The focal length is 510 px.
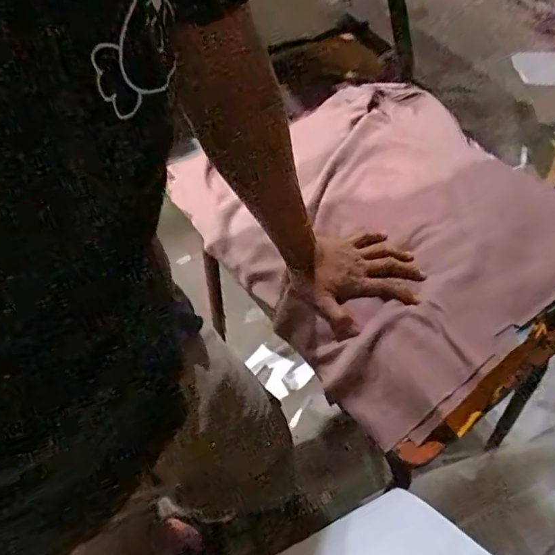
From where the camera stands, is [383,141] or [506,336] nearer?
[506,336]

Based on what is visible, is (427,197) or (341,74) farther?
(341,74)

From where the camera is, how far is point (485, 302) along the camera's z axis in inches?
25.37

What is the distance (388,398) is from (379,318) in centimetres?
10.6

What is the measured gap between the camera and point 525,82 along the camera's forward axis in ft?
7.95

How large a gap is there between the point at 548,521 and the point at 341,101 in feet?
3.55

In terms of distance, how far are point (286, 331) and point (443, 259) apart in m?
0.25

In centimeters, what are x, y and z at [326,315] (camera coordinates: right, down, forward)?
(6.3, 4.8, 63.5)

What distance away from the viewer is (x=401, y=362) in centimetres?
59.6

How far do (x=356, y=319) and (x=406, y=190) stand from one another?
0.892ft

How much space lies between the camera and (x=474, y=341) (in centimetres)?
60.9

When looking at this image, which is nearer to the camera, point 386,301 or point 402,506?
point 402,506

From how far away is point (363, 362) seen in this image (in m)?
0.60

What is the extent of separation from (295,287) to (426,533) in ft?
1.09

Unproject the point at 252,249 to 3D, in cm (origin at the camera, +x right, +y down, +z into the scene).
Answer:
(-3.2, -3.9, 70.9)

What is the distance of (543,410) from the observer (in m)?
1.32

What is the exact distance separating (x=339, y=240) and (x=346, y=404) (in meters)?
0.24

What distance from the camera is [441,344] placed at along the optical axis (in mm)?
608

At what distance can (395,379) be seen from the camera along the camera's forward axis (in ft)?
1.92

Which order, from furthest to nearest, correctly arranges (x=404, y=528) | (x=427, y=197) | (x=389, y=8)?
(x=389, y=8), (x=427, y=197), (x=404, y=528)

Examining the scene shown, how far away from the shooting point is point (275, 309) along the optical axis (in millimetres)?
680

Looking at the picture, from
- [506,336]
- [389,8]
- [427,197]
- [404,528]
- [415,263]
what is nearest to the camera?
[404,528]

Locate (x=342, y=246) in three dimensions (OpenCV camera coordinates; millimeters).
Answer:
(92, -43, 700)
